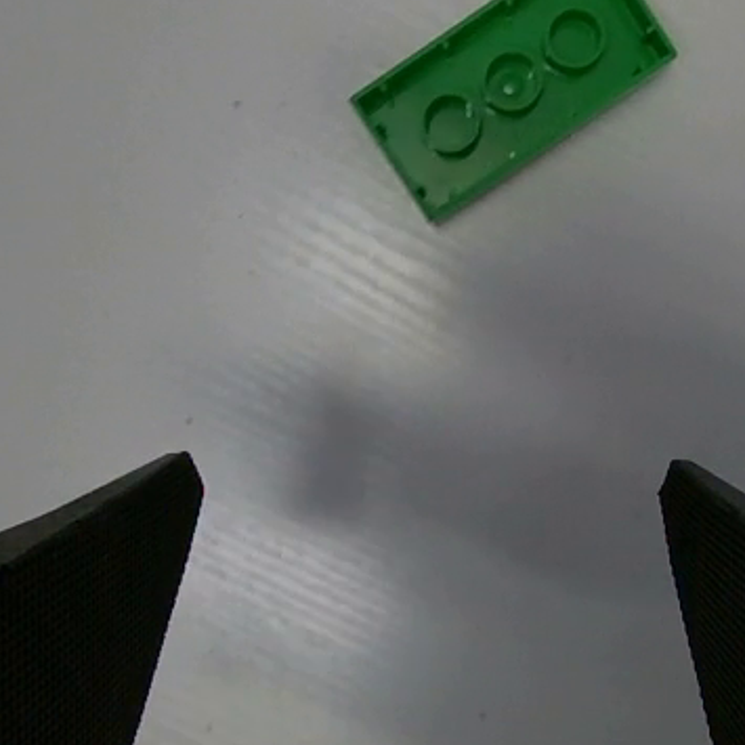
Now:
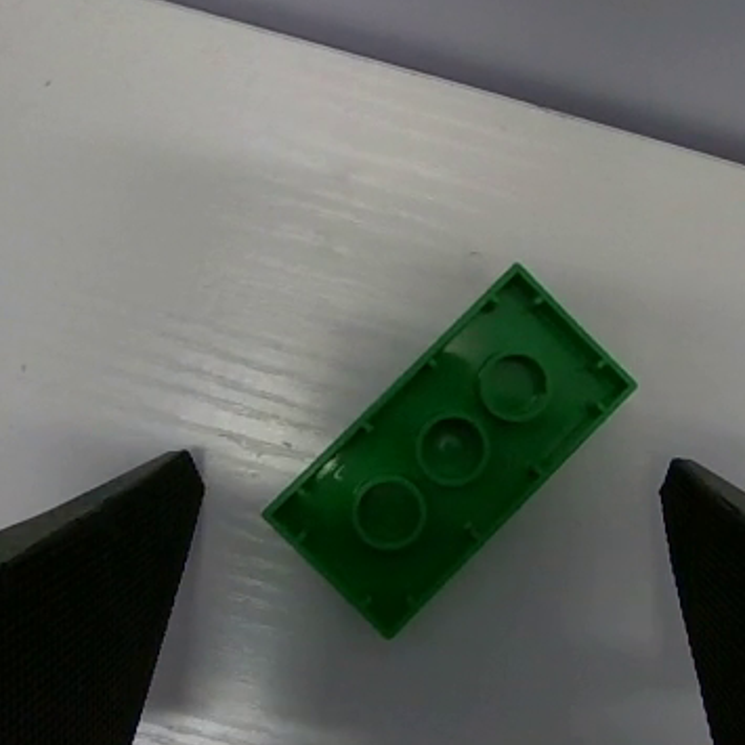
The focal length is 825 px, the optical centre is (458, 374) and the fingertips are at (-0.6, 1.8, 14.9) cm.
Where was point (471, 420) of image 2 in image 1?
[531, 59]
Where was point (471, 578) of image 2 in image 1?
[506, 198]
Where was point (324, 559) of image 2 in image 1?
[391, 147]
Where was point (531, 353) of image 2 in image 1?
[593, 12]
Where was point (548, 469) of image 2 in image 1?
[590, 114]
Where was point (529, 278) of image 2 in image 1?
out of view
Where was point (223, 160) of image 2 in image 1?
out of view
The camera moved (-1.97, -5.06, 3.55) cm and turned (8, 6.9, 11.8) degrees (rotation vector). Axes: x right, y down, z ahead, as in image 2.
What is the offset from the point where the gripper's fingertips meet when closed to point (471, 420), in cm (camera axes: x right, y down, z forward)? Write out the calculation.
Match in image 1: (531, 59)
Lens distortion: small
Corrected for the turn = (531, 59) rotated by (-8, -6.9, -11.8) degrees = (379, 186)
Shift in y = 186 - 420 = -234 px
Pixels from centre = 186 - 374 = -188 px
Depth = (focal length × move down - pixels from centre × move ahead) / shift = (825 × (-5.06) - (-188) × 3.55) / (-234) = (-4174.5 - (-667.4)) / (-234) = -3507.1 / (-234) = 15.0 cm
Right of the camera = (x - centre x) × depth / focal length = (471 - 458) × 15.0 / 825 = 0.2 cm
Down from the camera = (y - centre y) × depth / focal length = (420 - 374) × 15.0 / 825 = 0.8 cm
Offset = (right, down, depth) - fingertips = (0.2, 0.8, 15.0) - (-0.6, 1.8, 14.9) = (0.8, -1.0, 0.1) cm
If I closed now, would that point be between the fingertips? maybe
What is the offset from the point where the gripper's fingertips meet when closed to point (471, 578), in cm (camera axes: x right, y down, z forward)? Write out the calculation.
Match in image 1: (506, 198)
Lens distortion: small
Corrected for the turn = (506, 198) rotated by (-8, -6.9, -11.8) degrees = (382, 319)
Shift in y = 319 - 578 = -259 px
Pixels from centre = 319 - 374 = -55 px
Depth = (focal length × move down - pixels from centre × move ahead) / shift = (825 × (-5.06) - (-55) × 3.55) / (-259) = (-4174.5 - (-195.25)) / (-259) = -3979.25 / (-259) = 15.4 cm
Right of the camera = (x - centre x) × depth / focal length = (471 - 458) × 15.4 / 825 = 0.2 cm
Down from the camera = (y - centre y) × depth / focal length = (578 - 374) × 15.4 / 825 = 3.8 cm
Offset = (right, down, depth) - fingertips = (0.2, 3.8, 15.4) - (-0.6, 1.8, 14.9) = (0.8, 2.0, 0.5) cm
If I closed now, would that point be between the fingertips? maybe
